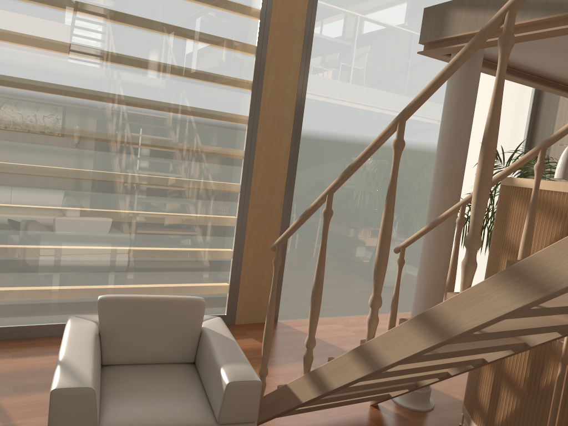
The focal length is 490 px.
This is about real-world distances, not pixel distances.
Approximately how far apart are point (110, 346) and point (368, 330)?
1399 mm

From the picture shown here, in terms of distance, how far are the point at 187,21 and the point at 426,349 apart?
3274 millimetres

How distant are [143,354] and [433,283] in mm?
1906

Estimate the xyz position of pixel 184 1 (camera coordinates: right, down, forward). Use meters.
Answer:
(-0.80, -1.69, 3.93)

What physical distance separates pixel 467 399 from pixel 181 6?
3556 millimetres

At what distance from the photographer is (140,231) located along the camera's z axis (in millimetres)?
4043

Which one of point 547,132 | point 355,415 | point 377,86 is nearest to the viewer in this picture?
point 355,415

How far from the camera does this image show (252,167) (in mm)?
4449

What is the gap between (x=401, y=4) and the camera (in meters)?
5.00

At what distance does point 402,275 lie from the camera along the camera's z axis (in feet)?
18.4

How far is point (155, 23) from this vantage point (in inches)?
151

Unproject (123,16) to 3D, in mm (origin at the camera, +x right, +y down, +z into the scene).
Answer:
(-1217, -1490, 3728)

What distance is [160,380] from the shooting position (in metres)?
2.49

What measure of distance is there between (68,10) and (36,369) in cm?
251

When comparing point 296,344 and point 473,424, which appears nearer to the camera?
point 473,424

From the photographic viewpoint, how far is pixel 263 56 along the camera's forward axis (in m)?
4.33

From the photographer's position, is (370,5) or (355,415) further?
(370,5)

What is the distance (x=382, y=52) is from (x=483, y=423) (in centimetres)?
355

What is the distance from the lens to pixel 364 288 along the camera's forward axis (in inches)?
211

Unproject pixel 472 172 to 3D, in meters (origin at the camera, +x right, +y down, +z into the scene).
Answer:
(2.26, -0.48, 5.90)

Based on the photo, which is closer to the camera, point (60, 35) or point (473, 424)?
point (473, 424)

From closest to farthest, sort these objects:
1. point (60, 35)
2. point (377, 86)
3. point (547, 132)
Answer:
point (60, 35)
point (377, 86)
point (547, 132)

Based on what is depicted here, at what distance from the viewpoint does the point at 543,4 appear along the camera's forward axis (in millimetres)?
2564
